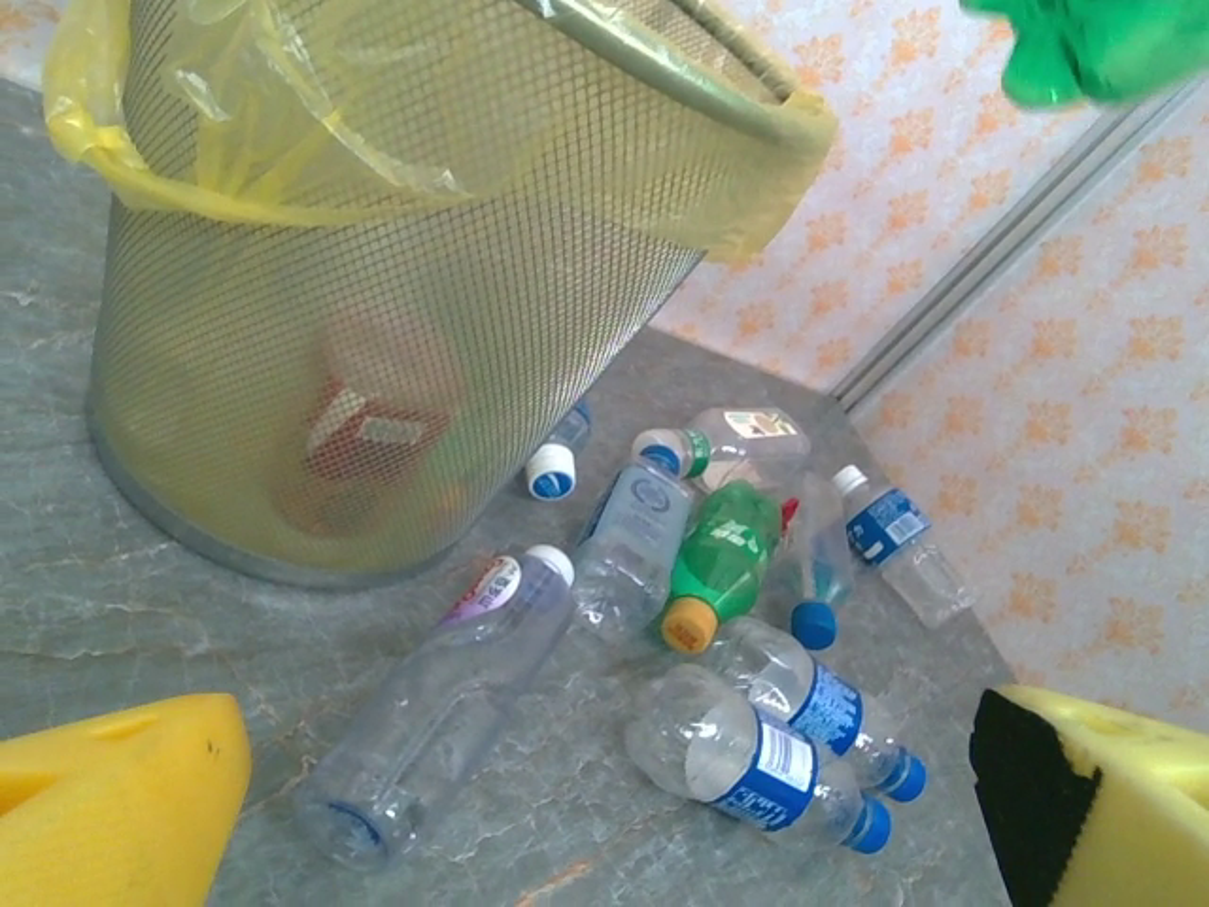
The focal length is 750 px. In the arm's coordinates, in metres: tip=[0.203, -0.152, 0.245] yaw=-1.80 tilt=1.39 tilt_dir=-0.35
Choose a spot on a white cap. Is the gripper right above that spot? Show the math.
White cap: pixel (543, 552)
Spot straight below the gripper: below the picture
Gap right in the picture: about 0.084 m
Gap up in the picture: about 0.231 m
Picture right, in the arm's axes = (cos(yaw), sin(yaw)) = (cos(-1.80), sin(-1.80)) = (-0.227, -0.974)
Picture up, in the arm's axes = (-sin(yaw), cos(yaw)) = (0.974, -0.227)
Move = gap right * picture right + gap up * picture up = 0.084 * (-0.227, -0.974) + 0.231 * (0.974, -0.227) = (0.206, -0.134) m
Target = tip + move = (0.203, -0.152) + (0.206, -0.134) = (0.409, -0.286) m
Distance to move = sqrt(0.206^2 + (-0.134)^2) = 0.246 m
Lined up (within 0.02 m)? 0.246 >= 0.02, so no
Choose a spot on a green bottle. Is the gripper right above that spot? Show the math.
Green bottle: pixel (728, 548)
Spot straight below the gripper: below the picture
Gap right in the picture: about 0.205 m
Gap up in the picture: about 0.285 m
Picture right, in the arm's axes = (cos(yaw), sin(yaw)) = (cos(-1.80), sin(-1.80)) = (-0.227, -0.974)
Picture up, in the arm's axes = (-sin(yaw), cos(yaw)) = (0.974, -0.227)
Move = gap right * picture right + gap up * picture up = 0.205 * (-0.227, -0.974) + 0.285 * (0.974, -0.227) = (0.231, -0.264) m
Target = tip + move = (0.203, -0.152) + (0.231, -0.264) = (0.434, -0.416) m
Distance to move = sqrt(0.231^2 + (-0.264)^2) = 0.351 m
Lined up (within 0.02 m)? 0.351 >= 0.02, so no
